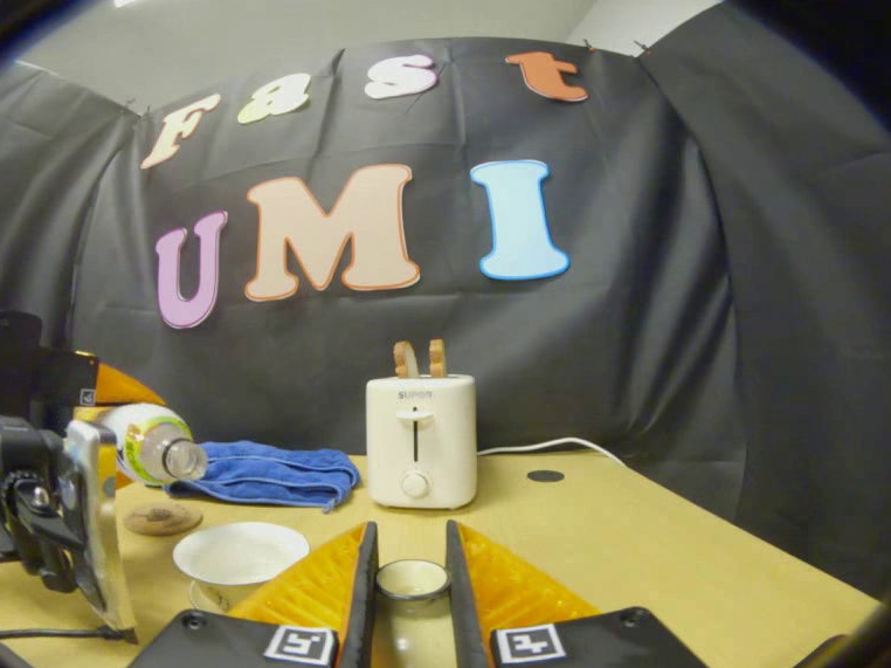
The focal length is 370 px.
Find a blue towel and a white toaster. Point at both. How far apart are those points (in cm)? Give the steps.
Blue towel: at (256, 473), depth ≈ 46.8 cm
White toaster: at (422, 408), depth ≈ 42.2 cm
Gap across the image ≈ 25.3 cm
Depth gap = 46.8 − 42.2 = 4.6 cm
Total distance = √(gap across the image² + depth gap²) = √(25.3² + 4.6²) = 25.7 cm
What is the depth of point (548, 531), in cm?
34.8
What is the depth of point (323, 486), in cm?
46.4
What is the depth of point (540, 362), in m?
0.67
